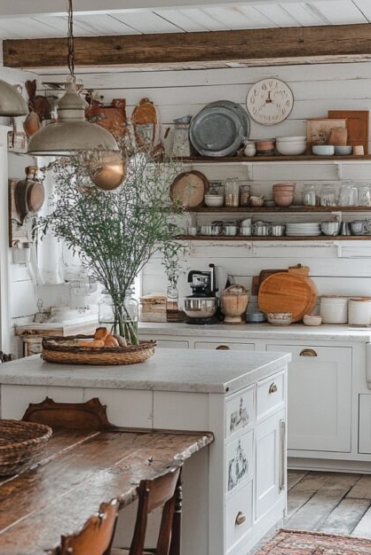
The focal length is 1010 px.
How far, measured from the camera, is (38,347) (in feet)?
21.4

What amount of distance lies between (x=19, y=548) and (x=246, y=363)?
7.53ft

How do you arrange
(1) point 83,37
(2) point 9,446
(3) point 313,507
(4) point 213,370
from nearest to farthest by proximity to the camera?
(2) point 9,446, (4) point 213,370, (3) point 313,507, (1) point 83,37

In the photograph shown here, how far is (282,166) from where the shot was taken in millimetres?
7052

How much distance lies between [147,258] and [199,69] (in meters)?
2.53

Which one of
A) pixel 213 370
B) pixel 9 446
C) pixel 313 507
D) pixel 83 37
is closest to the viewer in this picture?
pixel 9 446

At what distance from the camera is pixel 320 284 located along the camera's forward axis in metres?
7.03

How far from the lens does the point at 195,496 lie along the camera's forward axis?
4.00 metres

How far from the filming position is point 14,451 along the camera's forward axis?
2.99 m

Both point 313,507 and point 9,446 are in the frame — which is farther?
point 313,507

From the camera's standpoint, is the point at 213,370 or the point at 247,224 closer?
the point at 213,370

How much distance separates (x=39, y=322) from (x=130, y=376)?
9.38 ft

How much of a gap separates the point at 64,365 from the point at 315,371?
91.4 inches

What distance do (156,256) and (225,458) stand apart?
142 inches

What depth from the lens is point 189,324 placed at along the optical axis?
6991 millimetres

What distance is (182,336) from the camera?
6.64 m

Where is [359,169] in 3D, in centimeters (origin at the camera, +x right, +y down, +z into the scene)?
(119, -73, 689)

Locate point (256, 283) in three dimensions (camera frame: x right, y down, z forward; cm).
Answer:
(51, 4, 718)

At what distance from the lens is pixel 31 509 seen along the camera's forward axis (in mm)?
2692

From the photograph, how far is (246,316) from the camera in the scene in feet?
23.1

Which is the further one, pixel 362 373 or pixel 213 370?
pixel 362 373

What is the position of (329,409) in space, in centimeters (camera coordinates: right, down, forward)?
(90, 83, 627)

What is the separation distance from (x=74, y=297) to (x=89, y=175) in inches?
47.8
